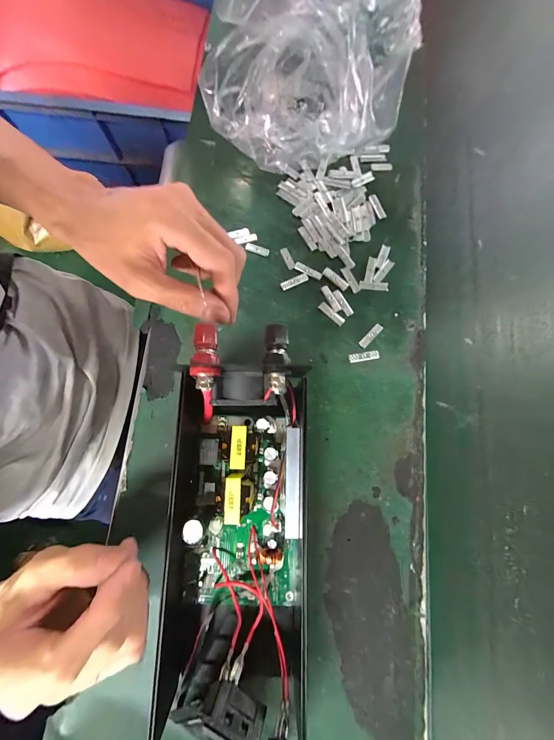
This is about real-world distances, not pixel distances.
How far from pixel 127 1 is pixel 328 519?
1010mm

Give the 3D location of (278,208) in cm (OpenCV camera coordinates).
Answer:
(0.2, -18.2, 31.6)

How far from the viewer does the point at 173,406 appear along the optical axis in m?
0.272

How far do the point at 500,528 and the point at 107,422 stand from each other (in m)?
0.477

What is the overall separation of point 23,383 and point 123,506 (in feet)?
0.576

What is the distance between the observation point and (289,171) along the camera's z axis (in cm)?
31.7

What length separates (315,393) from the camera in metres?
0.277

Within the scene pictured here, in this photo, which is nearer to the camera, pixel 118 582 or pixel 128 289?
pixel 118 582

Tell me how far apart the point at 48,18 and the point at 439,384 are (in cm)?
144.2

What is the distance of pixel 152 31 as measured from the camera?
0.599 meters

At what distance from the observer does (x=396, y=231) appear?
311 millimetres

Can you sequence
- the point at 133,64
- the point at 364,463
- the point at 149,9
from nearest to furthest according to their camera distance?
the point at 364,463
the point at 149,9
the point at 133,64

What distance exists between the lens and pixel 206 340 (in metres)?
0.180

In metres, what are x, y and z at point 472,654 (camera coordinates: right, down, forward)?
(0.569, 0.826, 0.817)

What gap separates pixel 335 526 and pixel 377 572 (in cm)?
5.2

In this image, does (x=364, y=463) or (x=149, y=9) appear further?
(x=149, y=9)

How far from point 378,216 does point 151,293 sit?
0.263 meters

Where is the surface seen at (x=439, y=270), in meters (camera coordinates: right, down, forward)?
(0.599, -0.367, 1.039)

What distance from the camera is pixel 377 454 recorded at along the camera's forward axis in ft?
0.875

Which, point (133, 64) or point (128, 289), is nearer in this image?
point (128, 289)

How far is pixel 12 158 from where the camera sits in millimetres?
197

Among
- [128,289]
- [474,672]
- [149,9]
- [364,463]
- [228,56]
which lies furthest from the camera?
[474,672]

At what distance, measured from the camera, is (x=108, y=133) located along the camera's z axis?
524 millimetres
